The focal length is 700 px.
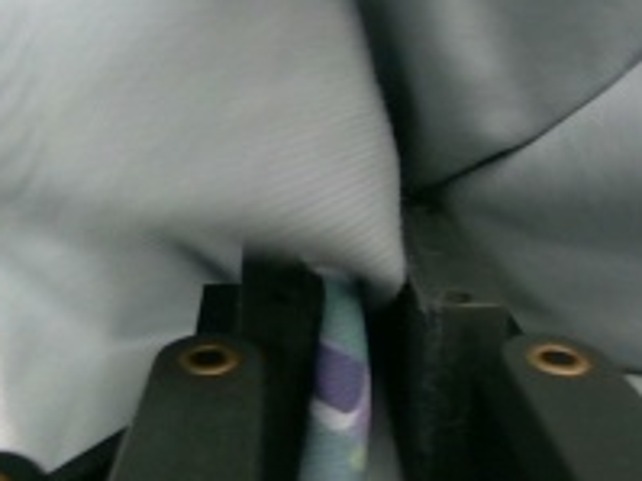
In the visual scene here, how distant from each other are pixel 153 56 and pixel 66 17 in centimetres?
1.4

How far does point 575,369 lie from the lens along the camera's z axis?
0.072m

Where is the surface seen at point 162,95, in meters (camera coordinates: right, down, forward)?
(-0.020, -0.019, 0.088)

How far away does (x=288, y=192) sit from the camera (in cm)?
8.4

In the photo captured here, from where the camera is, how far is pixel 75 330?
0.097 m

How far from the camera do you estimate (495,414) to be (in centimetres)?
7.0

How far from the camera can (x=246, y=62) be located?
8.7 centimetres

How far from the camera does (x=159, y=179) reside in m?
0.089

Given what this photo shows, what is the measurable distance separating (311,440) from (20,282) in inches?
2.00

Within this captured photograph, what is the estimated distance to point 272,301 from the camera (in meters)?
0.083

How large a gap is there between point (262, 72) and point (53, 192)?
0.034 m

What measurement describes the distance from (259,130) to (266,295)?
0.79 inches

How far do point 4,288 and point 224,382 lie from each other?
0.050m

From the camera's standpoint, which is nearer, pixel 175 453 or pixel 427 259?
pixel 175 453

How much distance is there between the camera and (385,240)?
0.287ft

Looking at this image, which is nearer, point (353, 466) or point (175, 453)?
point (175, 453)

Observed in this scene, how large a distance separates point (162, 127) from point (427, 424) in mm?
48

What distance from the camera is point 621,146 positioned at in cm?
9.9

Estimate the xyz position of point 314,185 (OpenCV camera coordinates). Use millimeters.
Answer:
(-1, -7, 84)

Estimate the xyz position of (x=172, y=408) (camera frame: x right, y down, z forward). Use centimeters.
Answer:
(-1.4, 1.5, 6.4)
